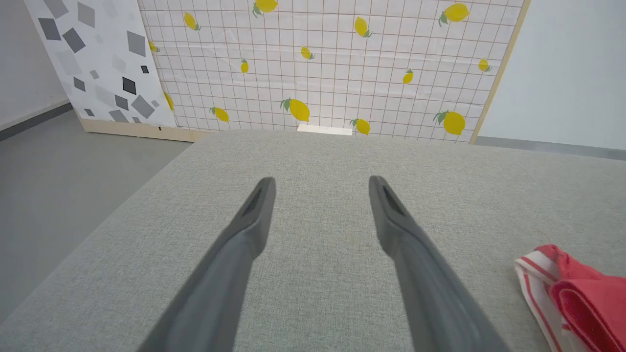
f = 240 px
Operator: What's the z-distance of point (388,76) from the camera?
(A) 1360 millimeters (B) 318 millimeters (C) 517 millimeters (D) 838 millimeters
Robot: (D)
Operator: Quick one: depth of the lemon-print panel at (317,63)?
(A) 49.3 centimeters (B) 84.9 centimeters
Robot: (B)
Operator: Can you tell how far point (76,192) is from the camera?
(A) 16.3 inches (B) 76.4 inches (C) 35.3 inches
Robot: (C)
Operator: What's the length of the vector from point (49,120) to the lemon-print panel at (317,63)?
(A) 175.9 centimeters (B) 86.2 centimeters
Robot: (A)
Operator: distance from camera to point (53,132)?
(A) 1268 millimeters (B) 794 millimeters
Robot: (A)
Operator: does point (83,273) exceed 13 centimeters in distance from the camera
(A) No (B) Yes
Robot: (B)
